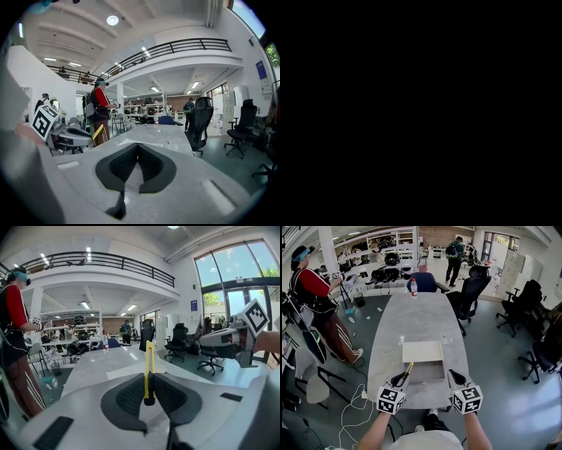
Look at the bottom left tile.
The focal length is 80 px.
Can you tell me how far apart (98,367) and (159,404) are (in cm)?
47.3

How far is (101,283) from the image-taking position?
6.049 feet

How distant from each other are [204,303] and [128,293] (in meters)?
3.347

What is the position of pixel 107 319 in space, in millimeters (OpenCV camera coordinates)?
(-2348, -1330, 5250)

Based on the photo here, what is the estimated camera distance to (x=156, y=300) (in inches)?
154.16

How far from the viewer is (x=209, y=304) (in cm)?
216.0

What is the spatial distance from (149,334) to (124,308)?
412.8 cm

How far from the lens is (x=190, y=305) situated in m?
2.717

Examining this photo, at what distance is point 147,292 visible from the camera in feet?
8.501

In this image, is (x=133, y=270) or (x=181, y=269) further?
(x=181, y=269)

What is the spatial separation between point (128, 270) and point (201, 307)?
3114 millimetres

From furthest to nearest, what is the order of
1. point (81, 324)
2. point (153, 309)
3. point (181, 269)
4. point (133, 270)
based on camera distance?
point (153, 309)
point (181, 269)
point (133, 270)
point (81, 324)

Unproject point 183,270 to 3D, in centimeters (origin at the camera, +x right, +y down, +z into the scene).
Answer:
(199.2, -325.8, 254.9)

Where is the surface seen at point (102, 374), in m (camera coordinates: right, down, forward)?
(-0.234, 0.224, 0.424)

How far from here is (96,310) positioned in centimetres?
193.4

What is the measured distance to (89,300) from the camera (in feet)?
10.376

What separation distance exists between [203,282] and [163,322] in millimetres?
2671

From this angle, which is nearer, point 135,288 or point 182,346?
point 182,346

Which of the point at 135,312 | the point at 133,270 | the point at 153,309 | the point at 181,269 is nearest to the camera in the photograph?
the point at 133,270

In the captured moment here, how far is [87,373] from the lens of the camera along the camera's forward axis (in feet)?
1.376

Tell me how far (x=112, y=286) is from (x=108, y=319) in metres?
3.529

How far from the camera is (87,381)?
0.343m

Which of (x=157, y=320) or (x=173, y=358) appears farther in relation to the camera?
(x=157, y=320)
